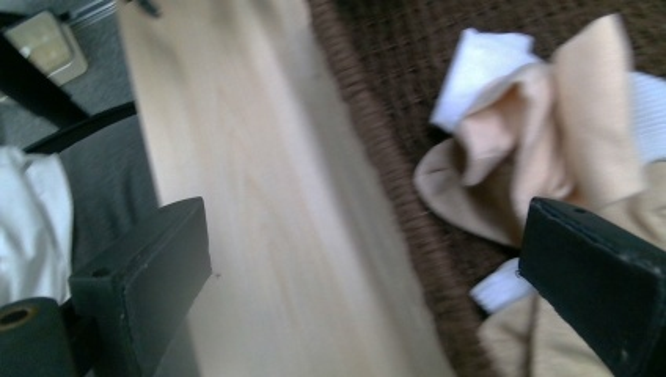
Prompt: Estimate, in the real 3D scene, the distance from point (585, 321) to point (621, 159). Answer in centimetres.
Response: Looks like 11.8 cm.

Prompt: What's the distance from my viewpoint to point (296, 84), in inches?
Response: 10.7 in.

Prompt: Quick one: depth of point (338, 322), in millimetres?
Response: Around 222 mm.

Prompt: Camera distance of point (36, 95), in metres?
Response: Estimated at 0.451 m.

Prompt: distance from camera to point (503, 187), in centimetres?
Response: It's about 20.3 cm away.

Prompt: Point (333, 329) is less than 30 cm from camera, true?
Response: yes

